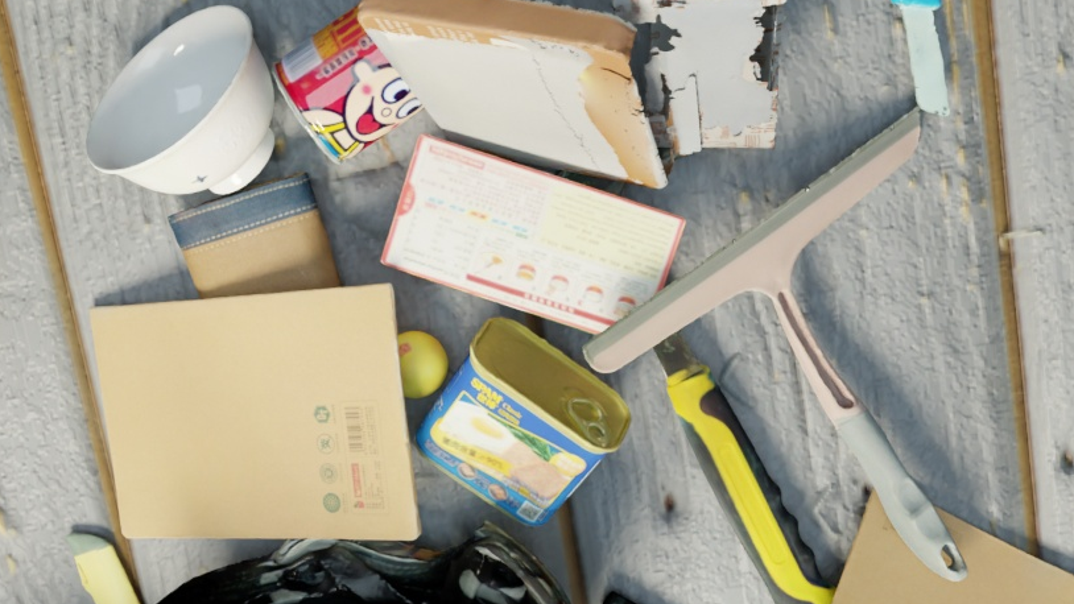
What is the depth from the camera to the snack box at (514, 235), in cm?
68.2
